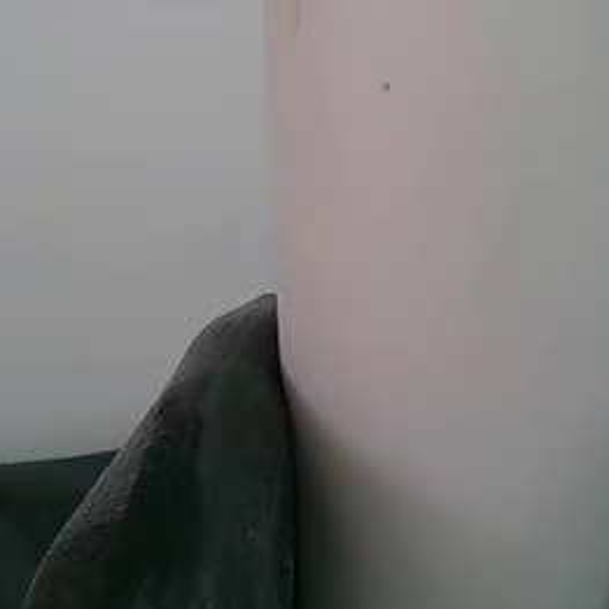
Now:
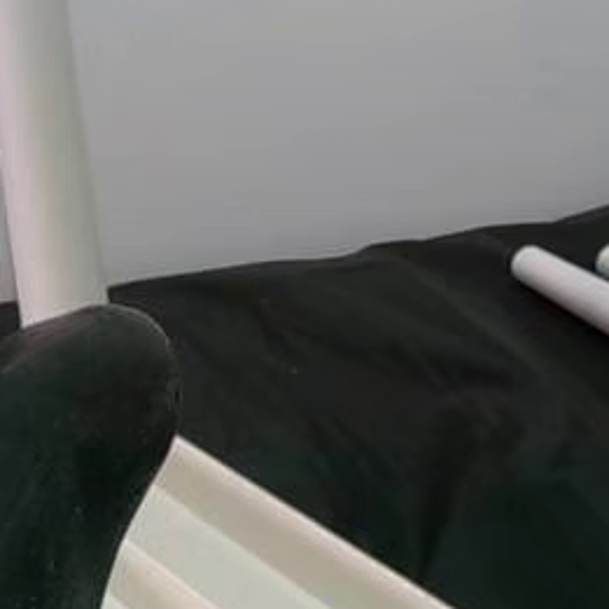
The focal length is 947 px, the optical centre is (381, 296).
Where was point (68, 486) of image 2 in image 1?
on the gripper
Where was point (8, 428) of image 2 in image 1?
on the gripper
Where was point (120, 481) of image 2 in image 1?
on the gripper
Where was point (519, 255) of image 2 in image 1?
hidden
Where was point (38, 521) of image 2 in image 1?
on the gripper
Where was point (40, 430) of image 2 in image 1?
on the gripper
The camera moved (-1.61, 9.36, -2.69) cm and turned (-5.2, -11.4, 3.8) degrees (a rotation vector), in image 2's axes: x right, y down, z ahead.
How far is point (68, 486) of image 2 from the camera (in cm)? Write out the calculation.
Same point in image 1: it moves with the camera, so can't triangulate
Depth ~ 7.1 cm
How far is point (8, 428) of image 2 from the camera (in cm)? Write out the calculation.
Same point in image 1: it moves with the camera, so can't triangulate
Depth ~ 6.9 cm
